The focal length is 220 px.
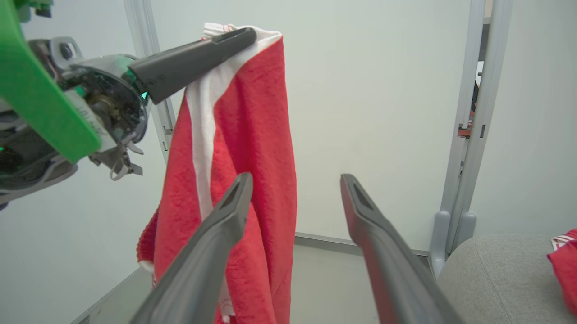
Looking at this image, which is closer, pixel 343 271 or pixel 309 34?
pixel 309 34

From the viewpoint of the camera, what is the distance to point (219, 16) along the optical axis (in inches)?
26.59

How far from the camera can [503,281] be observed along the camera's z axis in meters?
0.307

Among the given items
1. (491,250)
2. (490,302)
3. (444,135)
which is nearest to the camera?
(490,302)

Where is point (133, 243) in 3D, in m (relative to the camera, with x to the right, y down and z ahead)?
(-0.507, 0.267, 0.704)

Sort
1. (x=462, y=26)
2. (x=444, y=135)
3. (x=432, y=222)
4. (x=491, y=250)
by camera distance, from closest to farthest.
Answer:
(x=491, y=250), (x=462, y=26), (x=444, y=135), (x=432, y=222)

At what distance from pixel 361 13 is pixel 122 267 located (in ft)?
3.344

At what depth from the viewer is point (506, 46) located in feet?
1.587

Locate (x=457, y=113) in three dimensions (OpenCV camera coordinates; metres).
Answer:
(0.439, -0.126, 0.562)

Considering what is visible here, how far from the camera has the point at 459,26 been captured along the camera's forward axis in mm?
501

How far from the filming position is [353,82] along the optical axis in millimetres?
619

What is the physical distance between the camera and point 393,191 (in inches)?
26.80

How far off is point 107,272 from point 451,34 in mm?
1135

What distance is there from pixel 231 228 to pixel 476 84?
0.697m

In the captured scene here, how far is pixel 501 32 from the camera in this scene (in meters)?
0.477

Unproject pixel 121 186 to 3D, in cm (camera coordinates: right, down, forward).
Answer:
(-51.2, 7.7, 66.3)

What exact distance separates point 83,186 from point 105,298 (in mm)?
348

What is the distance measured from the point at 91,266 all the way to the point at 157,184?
29.5 centimetres

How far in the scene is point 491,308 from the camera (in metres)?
0.289

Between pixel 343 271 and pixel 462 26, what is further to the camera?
pixel 343 271

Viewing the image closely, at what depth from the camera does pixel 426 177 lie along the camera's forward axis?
638 millimetres

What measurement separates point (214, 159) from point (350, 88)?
577 millimetres

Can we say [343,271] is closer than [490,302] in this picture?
No
